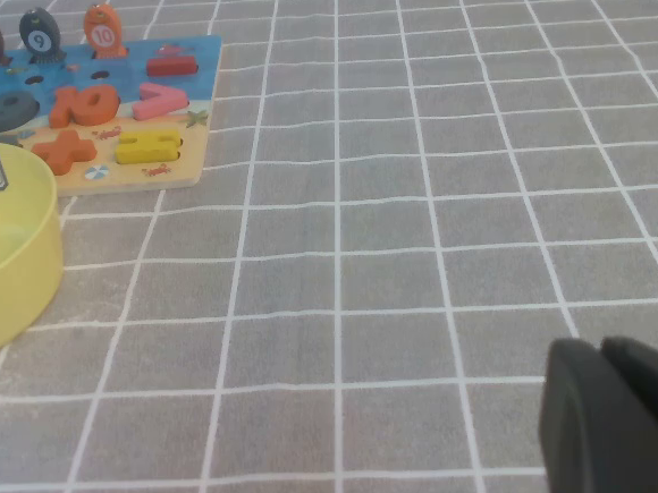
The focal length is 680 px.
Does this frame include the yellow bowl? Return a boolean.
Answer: true
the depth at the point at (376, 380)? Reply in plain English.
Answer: Approximately 27.1 cm.
